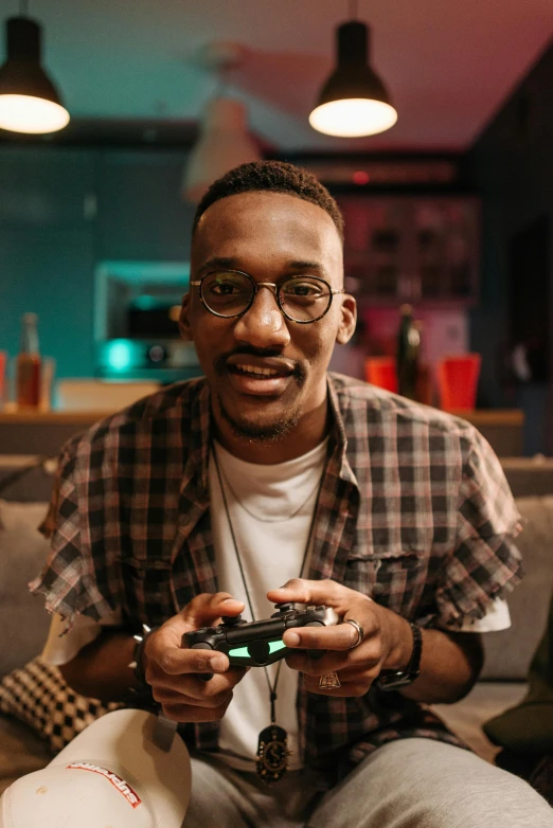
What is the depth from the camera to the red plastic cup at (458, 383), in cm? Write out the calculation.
Opposite edges: (458, 355), (458, 412)
Actual size across the line of sight ≈ 20.4 cm
Apparent size = 412 - 355 = 57 px
Focal length ≈ 760 px
Distance = focal length · actual size / apparent size = 760 · 20.4 / 57 = 272.0 cm
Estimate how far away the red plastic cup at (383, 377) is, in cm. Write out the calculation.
Opposite edges: (388, 356), (389, 391)
Actual size across the line of sight ≈ 12.1 cm
Apparent size = √((389 - 388)² + (391 - 356)²) = 35 px
Distance = focal length · actual size / apparent size = 760 · 12.1 / 35 = 262.7 cm
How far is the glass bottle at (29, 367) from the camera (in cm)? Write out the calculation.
Opposite edges: (30, 312), (27, 410)
Actual size across the line of sight ≈ 35.1 cm
Apparent size = √((30 - 27)² + (410 - 312)²) = 98 px
Distance = focal length · actual size / apparent size = 760 · 35.1 / 98 = 272.2 cm
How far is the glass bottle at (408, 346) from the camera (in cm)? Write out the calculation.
Opposite edges: (409, 304), (407, 397)
Actual size across the line of sight ≈ 30.1 cm
Apparent size = √((409 - 407)² + (397 - 304)²) = 93 px
Distance = focal length · actual size / apparent size = 760 · 30.1 / 93 = 246.0 cm
